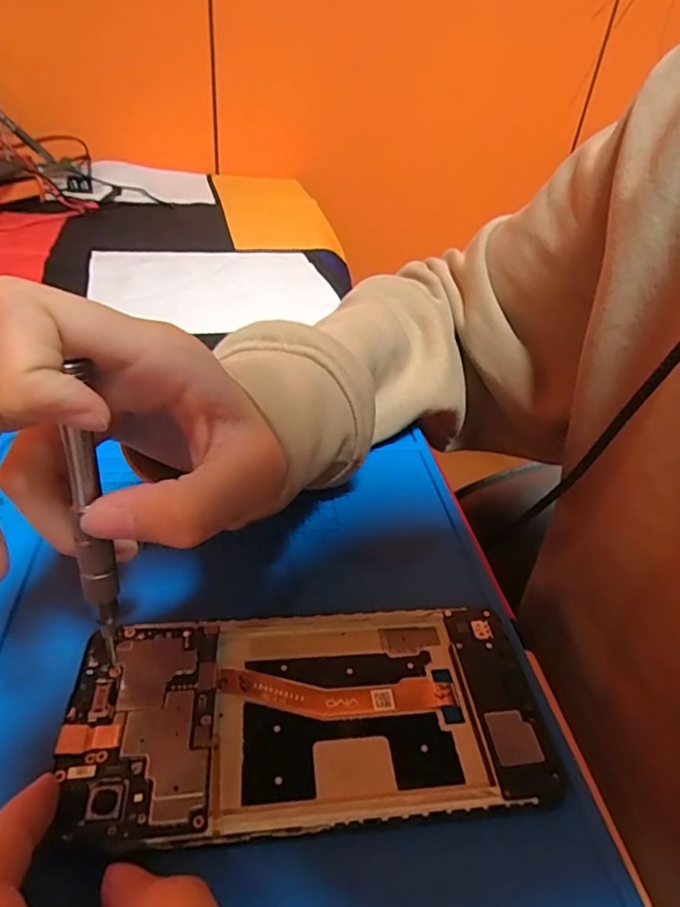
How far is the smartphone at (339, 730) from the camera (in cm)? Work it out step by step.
Edge pixels: (55, 746), (539, 710)
True size across the view ≈ 15.8 cm
Apparent size = sqrt((539 - 55)^2 + (746 - 710)^2) = 485 px
Focal length ≈ 550 px
Distance from the camera = focal length * true size / apparent size = 550 * 15.8 / 485 = 17.9 cm
